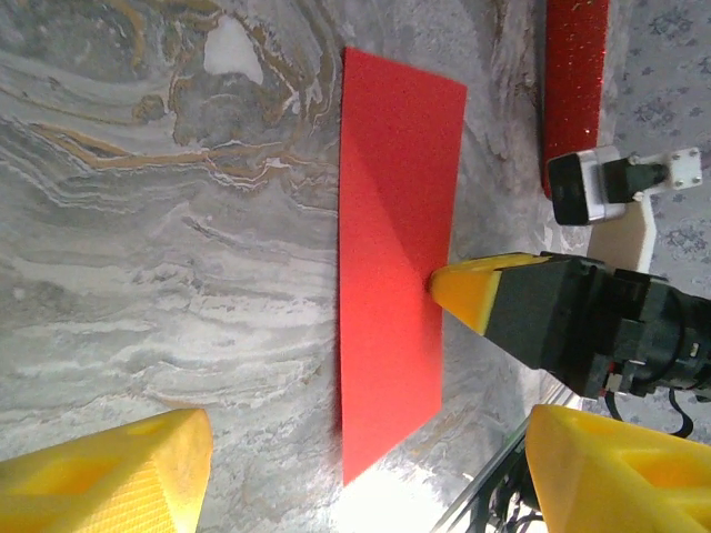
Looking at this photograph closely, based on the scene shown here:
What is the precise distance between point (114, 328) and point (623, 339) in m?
0.211

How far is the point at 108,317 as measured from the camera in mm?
119

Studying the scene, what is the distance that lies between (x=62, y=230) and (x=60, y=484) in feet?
0.209

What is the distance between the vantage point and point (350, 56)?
17.3cm

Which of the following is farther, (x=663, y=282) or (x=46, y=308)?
(x=663, y=282)

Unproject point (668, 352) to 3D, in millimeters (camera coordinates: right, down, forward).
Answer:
(164, 46, 231)

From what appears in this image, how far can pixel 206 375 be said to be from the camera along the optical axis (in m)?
0.147

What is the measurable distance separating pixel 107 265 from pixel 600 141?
1.826ft

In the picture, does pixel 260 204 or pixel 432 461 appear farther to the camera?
pixel 432 461

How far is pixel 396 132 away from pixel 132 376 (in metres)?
0.148

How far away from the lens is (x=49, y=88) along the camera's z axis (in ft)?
0.328

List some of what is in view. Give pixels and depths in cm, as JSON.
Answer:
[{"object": "paper", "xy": [389, 222], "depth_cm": 21.3}]

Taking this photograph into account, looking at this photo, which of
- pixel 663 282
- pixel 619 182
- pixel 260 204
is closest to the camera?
pixel 260 204

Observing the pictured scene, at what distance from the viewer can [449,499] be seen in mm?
342

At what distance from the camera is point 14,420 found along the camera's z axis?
106 mm

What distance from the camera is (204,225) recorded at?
5.41 inches

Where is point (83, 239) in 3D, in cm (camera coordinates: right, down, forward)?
(-7.1, -0.7, 11.1)

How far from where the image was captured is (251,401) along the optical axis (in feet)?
0.541
